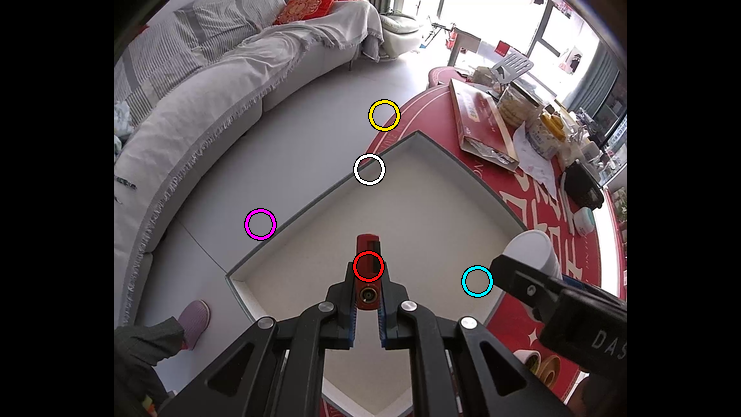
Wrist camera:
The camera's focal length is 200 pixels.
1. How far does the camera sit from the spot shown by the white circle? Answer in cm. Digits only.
22.2
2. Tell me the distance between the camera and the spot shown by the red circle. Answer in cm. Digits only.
8.1
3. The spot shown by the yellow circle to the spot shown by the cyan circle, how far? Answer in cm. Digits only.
103.3
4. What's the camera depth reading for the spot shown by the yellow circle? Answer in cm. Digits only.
99.6
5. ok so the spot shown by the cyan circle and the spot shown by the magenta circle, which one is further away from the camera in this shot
spot shown by the magenta circle
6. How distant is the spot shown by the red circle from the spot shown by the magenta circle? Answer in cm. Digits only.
70.7
